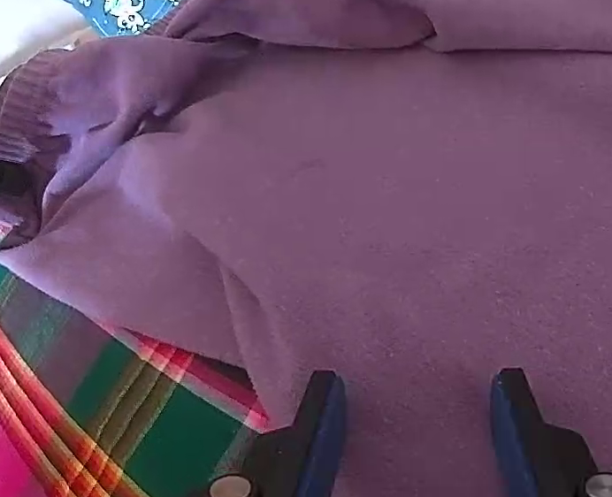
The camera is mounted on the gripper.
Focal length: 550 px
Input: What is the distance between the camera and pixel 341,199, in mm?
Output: 186 mm, roughly.
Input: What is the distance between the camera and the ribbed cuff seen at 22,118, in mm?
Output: 276 mm, roughly.
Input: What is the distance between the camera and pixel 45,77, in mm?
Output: 274 mm, roughly.
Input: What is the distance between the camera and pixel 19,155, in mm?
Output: 283 mm, roughly.
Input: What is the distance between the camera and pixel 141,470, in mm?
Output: 166 mm, roughly.
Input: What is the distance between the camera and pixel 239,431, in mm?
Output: 157 mm, roughly.
